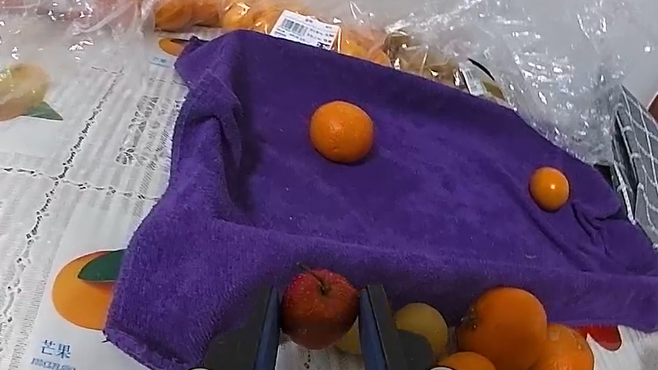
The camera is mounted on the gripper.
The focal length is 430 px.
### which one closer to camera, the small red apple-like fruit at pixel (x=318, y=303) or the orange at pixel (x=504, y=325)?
The small red apple-like fruit, it seems.

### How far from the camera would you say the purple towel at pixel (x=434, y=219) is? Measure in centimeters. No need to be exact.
Roughly 25 centimeters from the viewpoint.

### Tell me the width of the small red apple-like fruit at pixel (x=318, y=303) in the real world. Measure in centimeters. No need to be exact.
I'd estimate 2 centimeters.

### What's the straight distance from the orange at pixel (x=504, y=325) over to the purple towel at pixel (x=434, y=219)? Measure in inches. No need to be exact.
Just about 4 inches.

